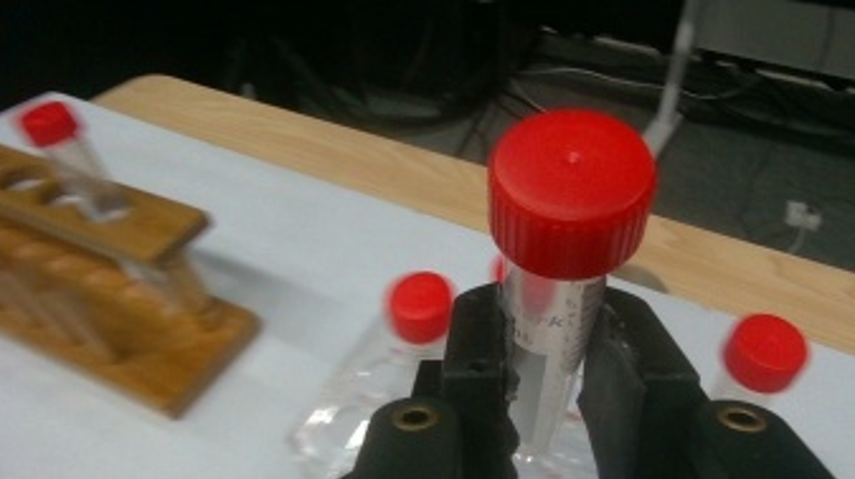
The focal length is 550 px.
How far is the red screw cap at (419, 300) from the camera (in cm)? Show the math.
True size ≈ 2.1 cm
Edges: (419, 272), (419, 343)
Size in pixels = 343 - 272 = 71 px
Distance from the camera = focal length * true size / size in pixels = 550 * 2.1 / 71 = 16.3 cm
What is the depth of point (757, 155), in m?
1.540
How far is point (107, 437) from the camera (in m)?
0.271
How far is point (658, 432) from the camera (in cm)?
7.4
